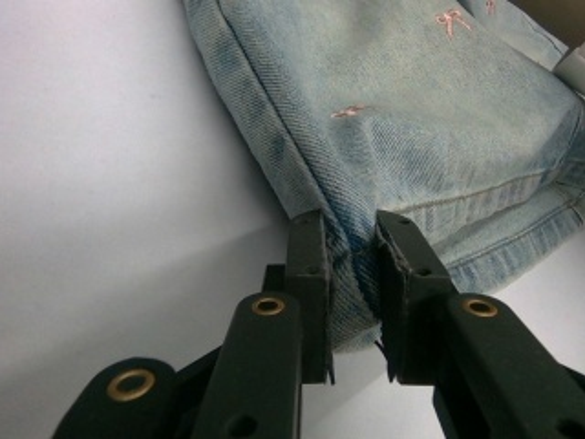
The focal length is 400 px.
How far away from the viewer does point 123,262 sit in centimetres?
11.8

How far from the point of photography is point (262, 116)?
0.127 m

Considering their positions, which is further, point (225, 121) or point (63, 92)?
point (225, 121)

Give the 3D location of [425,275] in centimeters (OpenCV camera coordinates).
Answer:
(2.7, 1.1, 7.9)

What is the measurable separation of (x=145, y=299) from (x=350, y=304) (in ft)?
0.193

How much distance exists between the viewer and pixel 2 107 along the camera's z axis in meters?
0.128

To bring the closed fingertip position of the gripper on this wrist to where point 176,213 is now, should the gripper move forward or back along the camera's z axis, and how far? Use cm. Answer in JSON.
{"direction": "forward", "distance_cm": 2.1}

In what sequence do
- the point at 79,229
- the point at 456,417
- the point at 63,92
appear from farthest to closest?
the point at 63,92 > the point at 79,229 > the point at 456,417

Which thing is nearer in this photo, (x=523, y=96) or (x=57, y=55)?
(x=57, y=55)

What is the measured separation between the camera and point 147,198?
0.131 m

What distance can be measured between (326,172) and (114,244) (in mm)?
66

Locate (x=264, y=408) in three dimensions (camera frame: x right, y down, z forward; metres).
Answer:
(-0.003, 0.023, 0.049)

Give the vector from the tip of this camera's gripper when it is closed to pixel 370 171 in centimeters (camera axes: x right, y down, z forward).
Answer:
(0.8, -2.1, 1.0)

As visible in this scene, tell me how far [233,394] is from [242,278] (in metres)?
0.078

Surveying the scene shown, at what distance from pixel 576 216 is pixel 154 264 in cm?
24.1

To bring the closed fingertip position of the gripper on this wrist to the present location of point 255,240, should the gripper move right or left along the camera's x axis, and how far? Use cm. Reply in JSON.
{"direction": "left", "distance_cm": 2.9}

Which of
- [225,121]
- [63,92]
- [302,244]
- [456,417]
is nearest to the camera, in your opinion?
[456,417]

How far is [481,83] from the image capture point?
189 millimetres

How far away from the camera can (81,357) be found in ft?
0.333

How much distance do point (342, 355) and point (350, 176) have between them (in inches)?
2.24

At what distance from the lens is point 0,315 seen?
10.0cm

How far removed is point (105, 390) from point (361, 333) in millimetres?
64

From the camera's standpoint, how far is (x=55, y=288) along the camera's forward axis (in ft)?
0.353

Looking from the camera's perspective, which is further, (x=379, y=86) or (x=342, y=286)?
(x=379, y=86)

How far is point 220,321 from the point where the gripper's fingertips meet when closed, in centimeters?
4.6

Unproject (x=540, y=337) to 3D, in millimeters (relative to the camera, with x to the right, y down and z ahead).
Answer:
(111, 53, 170)

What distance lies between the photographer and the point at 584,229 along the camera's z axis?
0.763 ft
